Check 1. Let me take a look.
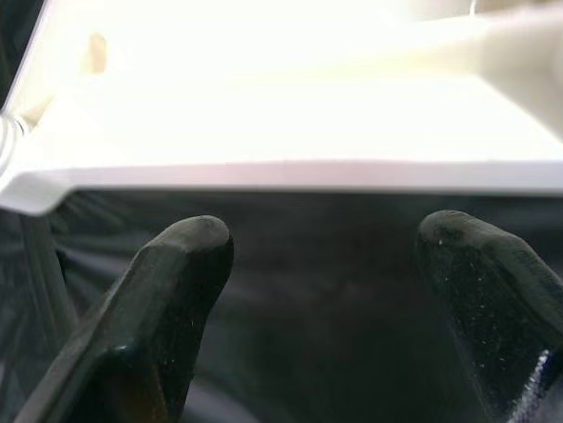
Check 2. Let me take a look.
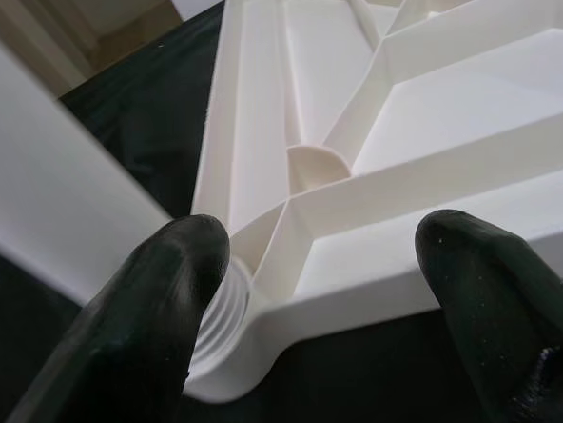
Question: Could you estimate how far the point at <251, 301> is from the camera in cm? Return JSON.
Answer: {"result_cm": 12.2}

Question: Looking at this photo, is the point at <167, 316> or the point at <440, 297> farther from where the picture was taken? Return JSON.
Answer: {"result": "point at <440, 297>"}

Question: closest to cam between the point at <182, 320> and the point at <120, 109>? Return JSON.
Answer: {"result": "point at <182, 320>"}

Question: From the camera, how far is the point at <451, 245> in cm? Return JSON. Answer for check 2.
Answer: {"result_cm": 8.4}

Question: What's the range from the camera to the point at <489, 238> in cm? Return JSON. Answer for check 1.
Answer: {"result_cm": 7.4}

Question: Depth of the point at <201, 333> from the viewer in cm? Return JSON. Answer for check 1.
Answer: {"result_cm": 8.0}

